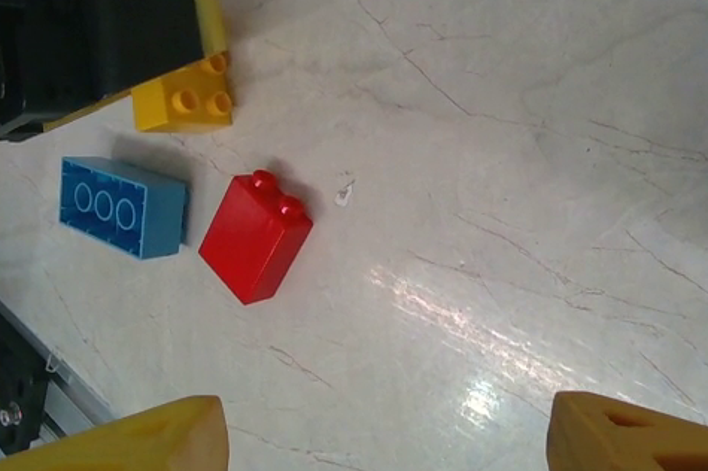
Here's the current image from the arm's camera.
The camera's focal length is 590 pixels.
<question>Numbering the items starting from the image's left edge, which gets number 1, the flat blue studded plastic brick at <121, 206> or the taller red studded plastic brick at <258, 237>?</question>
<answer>the flat blue studded plastic brick</answer>
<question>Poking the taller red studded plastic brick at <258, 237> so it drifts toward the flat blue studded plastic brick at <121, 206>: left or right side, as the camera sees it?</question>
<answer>right</answer>
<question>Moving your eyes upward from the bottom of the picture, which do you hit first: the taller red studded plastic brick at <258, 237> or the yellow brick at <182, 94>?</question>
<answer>the taller red studded plastic brick</answer>
